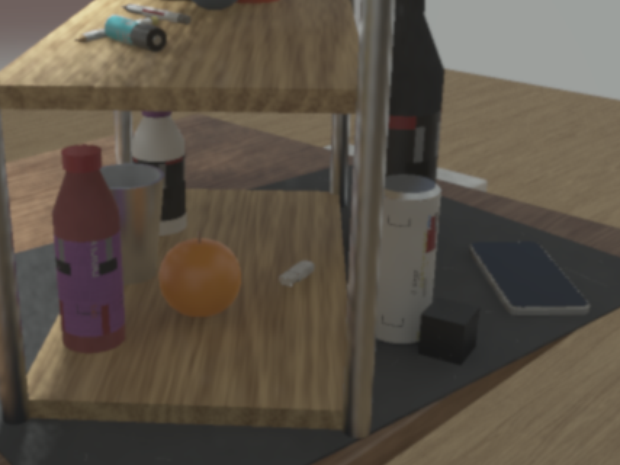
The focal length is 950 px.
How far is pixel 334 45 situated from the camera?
2.334 ft

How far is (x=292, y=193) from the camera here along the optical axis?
108.4 cm

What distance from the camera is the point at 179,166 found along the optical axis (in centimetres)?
94.7

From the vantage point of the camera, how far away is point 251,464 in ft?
2.092

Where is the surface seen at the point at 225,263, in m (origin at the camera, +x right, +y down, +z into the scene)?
(-0.069, 0.025, 0.774)

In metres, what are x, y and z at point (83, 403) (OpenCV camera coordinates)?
(-0.162, 0.122, 0.673)

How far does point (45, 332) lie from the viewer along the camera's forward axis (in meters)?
0.797

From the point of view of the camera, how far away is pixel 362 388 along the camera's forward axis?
65.6 centimetres

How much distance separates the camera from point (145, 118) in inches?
36.72

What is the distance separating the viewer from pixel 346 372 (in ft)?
2.156

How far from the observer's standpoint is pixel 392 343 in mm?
791

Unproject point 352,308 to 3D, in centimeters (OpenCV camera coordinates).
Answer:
(2.8, 5.1, 63.6)
